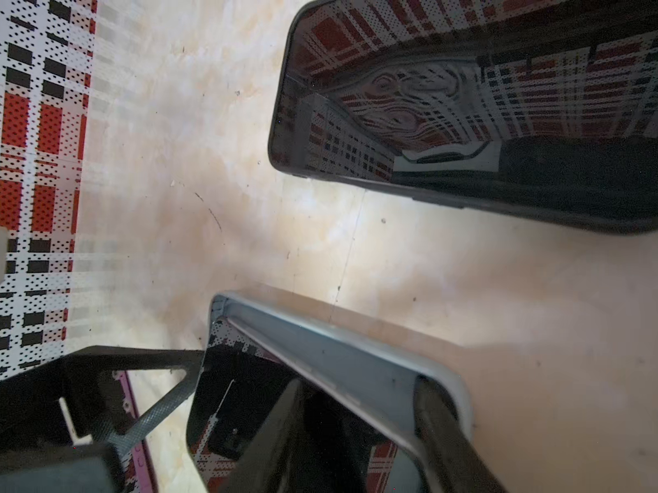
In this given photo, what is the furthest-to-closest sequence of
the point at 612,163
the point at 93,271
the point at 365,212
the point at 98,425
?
1. the point at 93,271
2. the point at 98,425
3. the point at 365,212
4. the point at 612,163

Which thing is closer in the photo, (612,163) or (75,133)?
(612,163)

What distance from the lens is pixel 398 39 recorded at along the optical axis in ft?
0.312

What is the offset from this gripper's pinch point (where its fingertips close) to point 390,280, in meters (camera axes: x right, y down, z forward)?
(0.016, -0.036, 0.011)

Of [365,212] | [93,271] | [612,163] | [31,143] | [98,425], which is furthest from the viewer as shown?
[31,143]

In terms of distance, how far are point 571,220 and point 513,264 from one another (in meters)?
0.020

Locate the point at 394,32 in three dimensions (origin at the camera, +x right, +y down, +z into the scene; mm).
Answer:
(24, -72, 96)

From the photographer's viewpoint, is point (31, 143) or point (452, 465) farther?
point (31, 143)

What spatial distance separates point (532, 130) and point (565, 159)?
0.011m

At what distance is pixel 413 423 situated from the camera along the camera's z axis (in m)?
0.089

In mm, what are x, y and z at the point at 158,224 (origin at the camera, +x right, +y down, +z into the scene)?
(-145, -18, 254)

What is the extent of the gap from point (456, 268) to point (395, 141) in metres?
0.047

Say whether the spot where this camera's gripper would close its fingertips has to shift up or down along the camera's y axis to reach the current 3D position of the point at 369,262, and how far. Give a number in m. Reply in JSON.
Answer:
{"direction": "up", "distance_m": 0.042}

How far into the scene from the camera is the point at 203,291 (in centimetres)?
19.7

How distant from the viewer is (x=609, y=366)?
0.064 m

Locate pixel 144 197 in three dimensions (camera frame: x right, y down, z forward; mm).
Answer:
(-172, -44, 278)

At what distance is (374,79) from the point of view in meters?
0.102

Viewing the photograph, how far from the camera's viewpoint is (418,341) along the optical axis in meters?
0.098

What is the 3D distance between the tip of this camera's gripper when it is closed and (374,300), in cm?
3.4

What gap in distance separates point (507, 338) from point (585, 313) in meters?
0.021

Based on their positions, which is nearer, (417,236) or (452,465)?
(452,465)

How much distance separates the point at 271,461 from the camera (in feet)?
0.211

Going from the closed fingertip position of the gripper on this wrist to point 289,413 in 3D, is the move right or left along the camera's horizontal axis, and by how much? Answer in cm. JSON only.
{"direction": "left", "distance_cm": 1.9}

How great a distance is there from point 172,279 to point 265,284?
0.116m

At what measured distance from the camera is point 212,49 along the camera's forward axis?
0.666 ft

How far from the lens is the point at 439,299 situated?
0.093 metres

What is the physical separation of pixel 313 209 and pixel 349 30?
71 millimetres
